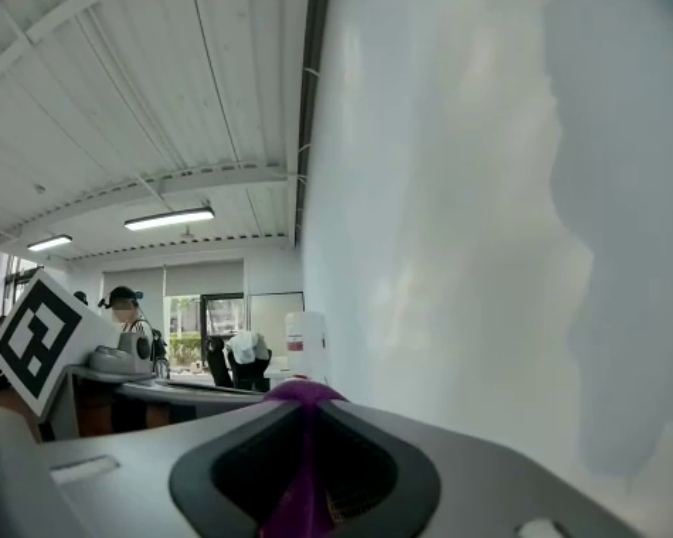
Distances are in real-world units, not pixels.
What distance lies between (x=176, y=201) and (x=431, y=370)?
3.356 metres

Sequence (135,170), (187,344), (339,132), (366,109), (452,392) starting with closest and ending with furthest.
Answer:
(452,392) → (366,109) → (339,132) → (135,170) → (187,344)

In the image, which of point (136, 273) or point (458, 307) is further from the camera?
point (136, 273)

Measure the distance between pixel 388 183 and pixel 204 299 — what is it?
4.675 metres

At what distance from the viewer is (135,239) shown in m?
3.300

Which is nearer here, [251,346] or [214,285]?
[251,346]

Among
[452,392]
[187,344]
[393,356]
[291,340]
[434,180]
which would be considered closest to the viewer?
[452,392]

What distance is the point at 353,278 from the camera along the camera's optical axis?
740 millimetres

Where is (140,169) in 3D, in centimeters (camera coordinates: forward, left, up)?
(170.6, 206.0, 116.4)

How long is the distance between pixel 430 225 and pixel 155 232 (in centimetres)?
463.7

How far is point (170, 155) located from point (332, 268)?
6.802 ft

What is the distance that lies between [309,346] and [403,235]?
3.763ft

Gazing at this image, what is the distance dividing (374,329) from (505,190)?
0.447 metres

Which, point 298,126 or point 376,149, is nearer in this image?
point 376,149

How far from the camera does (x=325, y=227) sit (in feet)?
4.135

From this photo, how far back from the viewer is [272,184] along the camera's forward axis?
2269mm

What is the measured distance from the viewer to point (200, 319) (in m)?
3.949

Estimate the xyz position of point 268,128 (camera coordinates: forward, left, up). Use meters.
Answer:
(1.727, 0.582, 1.288)

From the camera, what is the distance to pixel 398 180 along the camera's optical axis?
0.405 m

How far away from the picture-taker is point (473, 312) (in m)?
0.235

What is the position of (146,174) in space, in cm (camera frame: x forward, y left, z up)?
(181.0, 207.3, 113.5)

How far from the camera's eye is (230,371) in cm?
224.2

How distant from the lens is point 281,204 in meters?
3.097
